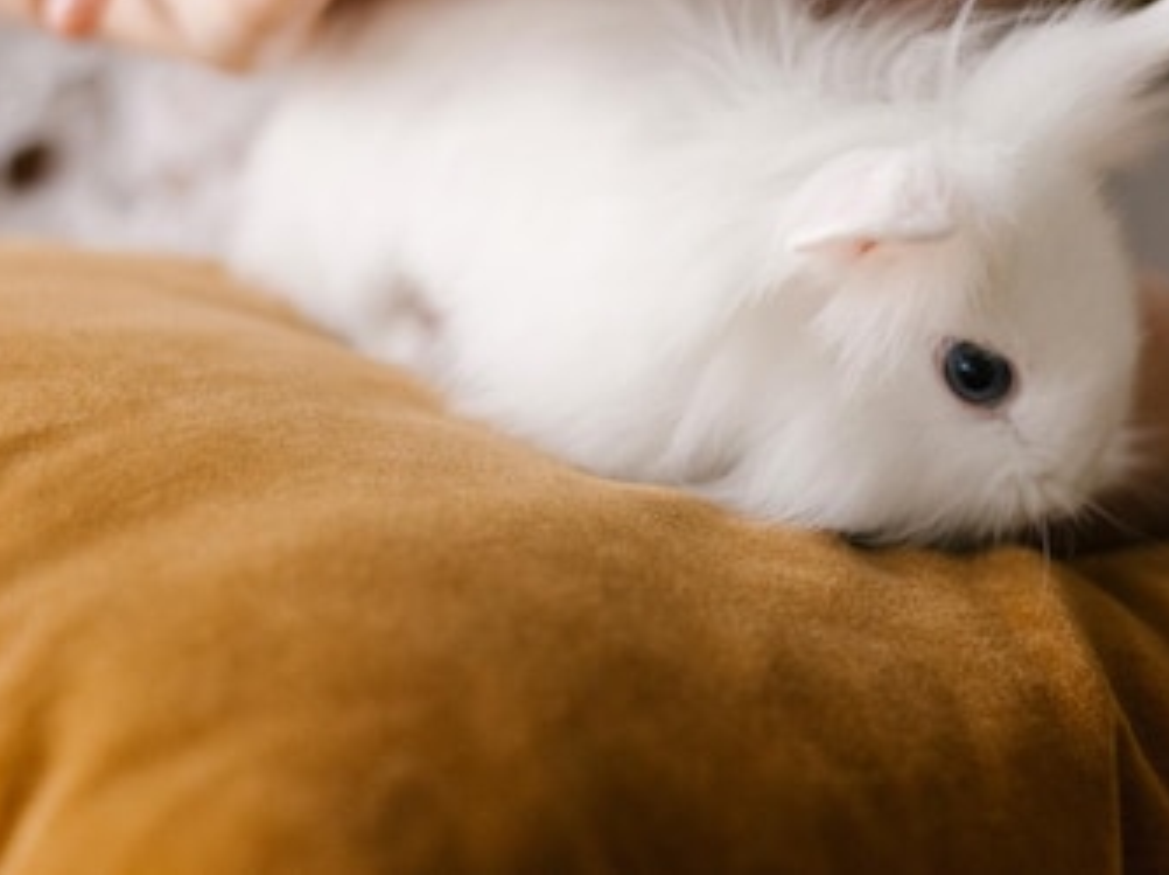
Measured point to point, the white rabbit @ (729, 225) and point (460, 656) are 13.0 cm apart.
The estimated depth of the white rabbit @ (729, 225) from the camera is 65.2 cm.
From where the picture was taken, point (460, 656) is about 55.4 cm away.
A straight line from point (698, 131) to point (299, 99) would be 12.5 cm long.
